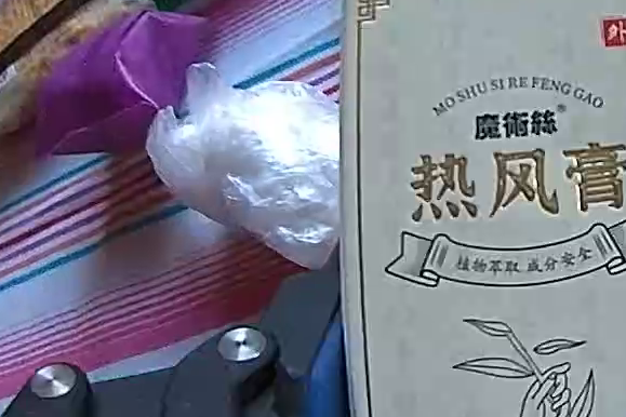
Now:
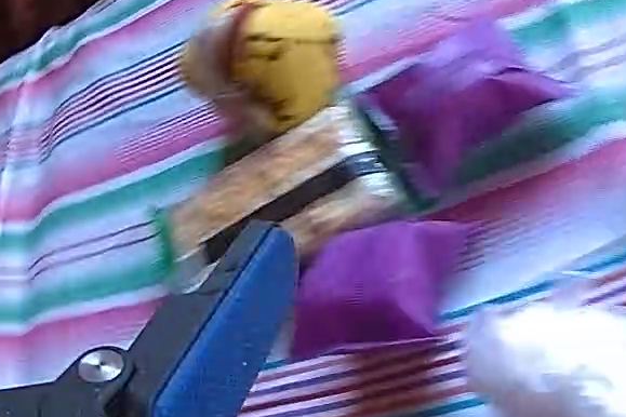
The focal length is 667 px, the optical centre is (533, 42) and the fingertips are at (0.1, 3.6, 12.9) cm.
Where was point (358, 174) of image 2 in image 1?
out of view
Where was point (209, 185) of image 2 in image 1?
out of view
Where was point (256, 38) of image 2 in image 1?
out of view
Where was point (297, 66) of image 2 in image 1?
out of view
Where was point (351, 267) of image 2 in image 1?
[82, 57]
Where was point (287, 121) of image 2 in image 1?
out of view
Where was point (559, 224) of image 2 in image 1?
[289, 11]
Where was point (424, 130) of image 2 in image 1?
out of view
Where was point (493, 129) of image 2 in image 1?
out of view
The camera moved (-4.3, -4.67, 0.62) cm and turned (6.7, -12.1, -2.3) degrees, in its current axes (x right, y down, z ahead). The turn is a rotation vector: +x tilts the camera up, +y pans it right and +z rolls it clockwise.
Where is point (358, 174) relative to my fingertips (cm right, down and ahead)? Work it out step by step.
In image 1: out of view, so can't triangulate
Depth by eye ≈ 22.3 cm
Right of the camera ≈ -6.1 cm
Down from the camera ≈ 4.6 cm
Offset = (right, down, depth) − fingertips = (-6.1, 4.6, 22.3) − (0.1, 3.6, 12.9) = (-6.2, 1.0, 9.4) cm
Is that point where the fingertips would close? no
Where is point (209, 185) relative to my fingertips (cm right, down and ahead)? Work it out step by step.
In image 1: out of view, so can't triangulate
Depth by eye ≈ 23.1 cm
Right of the camera ≈ -12.5 cm
Down from the camera ≈ 5.5 cm
Offset = (right, down, depth) − fingertips = (-12.5, 5.5, 23.1) − (0.1, 3.6, 12.9) = (-12.6, 1.9, 10.2) cm
Is that point where the fingertips would close? no
